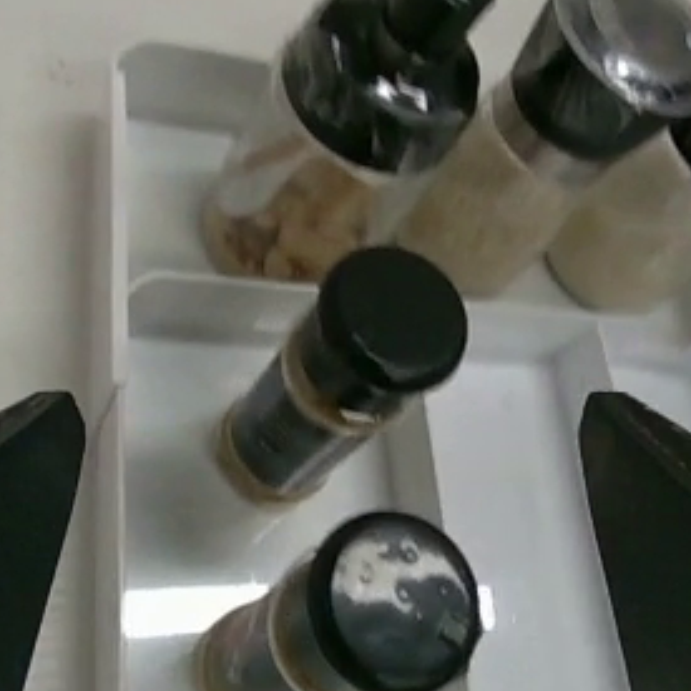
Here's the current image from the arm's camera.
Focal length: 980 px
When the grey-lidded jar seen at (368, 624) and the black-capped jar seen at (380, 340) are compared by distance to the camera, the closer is the grey-lidded jar.
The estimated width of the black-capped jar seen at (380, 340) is 3.5 cm.
